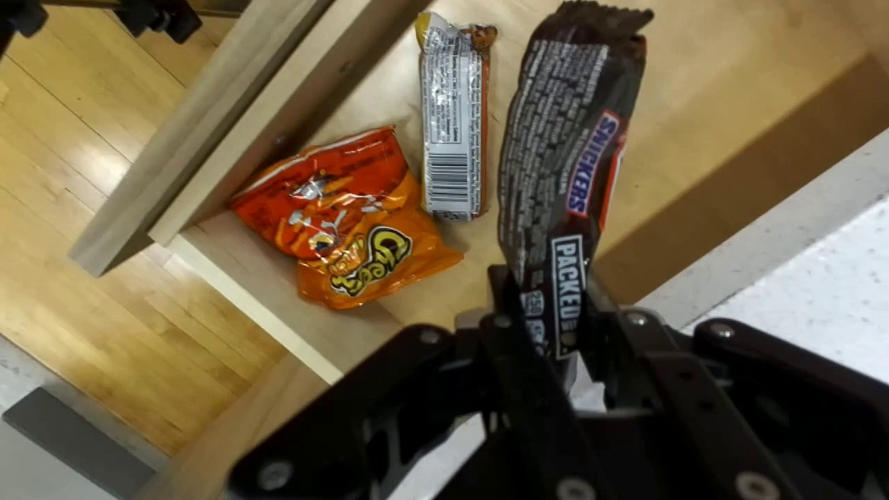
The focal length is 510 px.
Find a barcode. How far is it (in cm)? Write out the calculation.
Location: (449, 178)
Edge pixels: (448, 153), (448, 201)
Span in pixels = 201 - 153 = 48 px
True span ~ 3.0 cm
Depth = focal length * true span / span in pixels = 510 * 3.0 / 48 = 31.9 cm
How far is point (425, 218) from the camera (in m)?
0.337
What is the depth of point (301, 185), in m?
0.319
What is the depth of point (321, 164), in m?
0.317
